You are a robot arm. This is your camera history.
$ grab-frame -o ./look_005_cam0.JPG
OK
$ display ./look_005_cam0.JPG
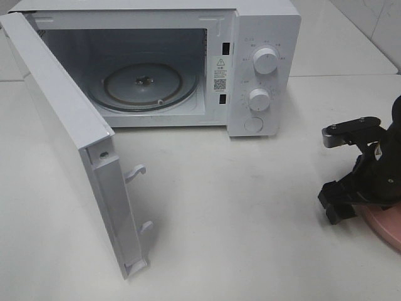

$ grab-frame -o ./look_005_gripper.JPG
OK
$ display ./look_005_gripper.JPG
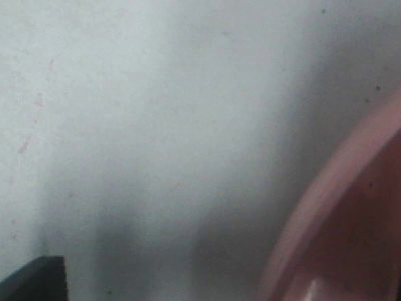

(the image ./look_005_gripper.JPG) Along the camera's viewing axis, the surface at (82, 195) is 123 mm out.
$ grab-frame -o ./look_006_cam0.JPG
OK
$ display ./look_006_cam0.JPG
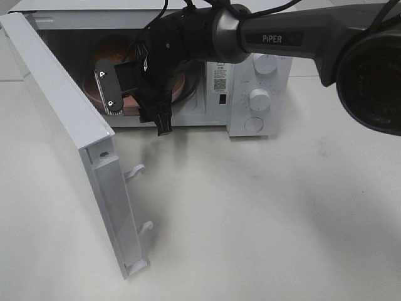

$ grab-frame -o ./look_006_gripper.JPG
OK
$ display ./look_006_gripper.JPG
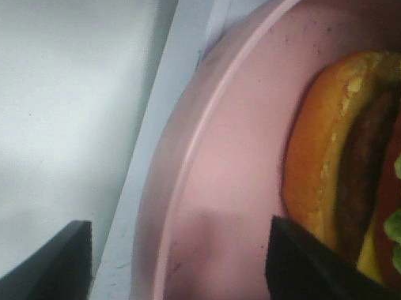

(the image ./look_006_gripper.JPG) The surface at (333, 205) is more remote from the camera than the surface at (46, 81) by 29 mm.
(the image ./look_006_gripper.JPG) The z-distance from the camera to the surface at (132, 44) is 194 mm.
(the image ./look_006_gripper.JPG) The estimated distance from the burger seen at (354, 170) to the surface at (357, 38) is 68 mm.
